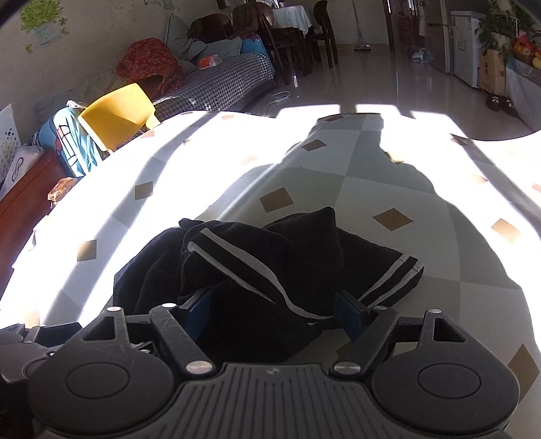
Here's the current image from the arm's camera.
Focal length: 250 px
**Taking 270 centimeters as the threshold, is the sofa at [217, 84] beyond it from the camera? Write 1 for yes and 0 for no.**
0

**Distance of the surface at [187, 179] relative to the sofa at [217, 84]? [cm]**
95.6

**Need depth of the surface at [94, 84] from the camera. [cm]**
93.5

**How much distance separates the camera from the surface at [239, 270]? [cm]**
14.9

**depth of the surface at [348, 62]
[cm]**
246.8

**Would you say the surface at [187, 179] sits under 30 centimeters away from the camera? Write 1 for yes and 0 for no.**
0

